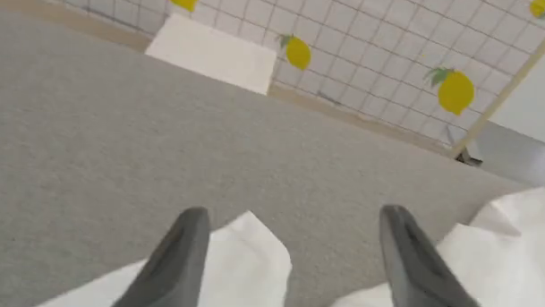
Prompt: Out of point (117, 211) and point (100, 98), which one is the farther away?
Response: Point (100, 98).

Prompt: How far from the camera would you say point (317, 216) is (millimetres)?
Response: 312 millimetres.

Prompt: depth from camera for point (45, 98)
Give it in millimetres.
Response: 318 millimetres.

